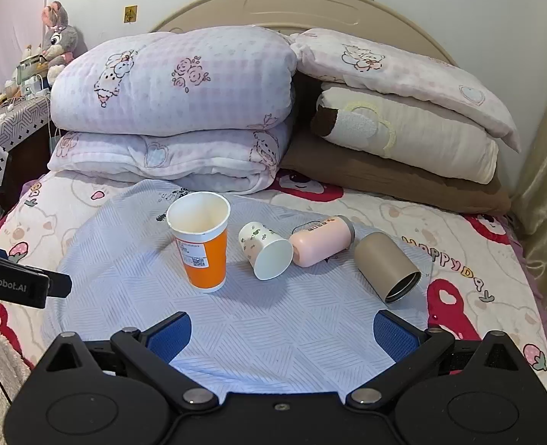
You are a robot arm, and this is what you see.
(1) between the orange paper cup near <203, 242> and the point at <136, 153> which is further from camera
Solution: the point at <136, 153>
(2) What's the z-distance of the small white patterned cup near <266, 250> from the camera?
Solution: approximately 16.5 inches
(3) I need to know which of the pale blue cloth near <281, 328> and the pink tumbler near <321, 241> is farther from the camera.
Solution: the pink tumbler
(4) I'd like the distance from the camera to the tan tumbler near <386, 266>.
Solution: approximately 16.2 inches
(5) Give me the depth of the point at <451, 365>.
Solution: approximately 2.9 inches
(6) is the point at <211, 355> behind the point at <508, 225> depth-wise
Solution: no
